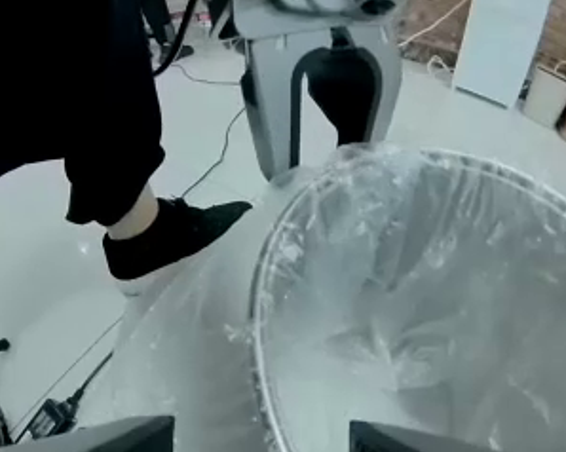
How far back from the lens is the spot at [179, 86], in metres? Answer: 1.200 m
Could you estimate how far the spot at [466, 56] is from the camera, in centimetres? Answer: 110.7 cm
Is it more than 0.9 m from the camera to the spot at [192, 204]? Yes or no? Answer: no
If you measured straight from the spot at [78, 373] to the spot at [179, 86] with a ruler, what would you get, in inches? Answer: 48.0 in
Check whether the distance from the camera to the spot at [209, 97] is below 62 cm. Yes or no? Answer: no
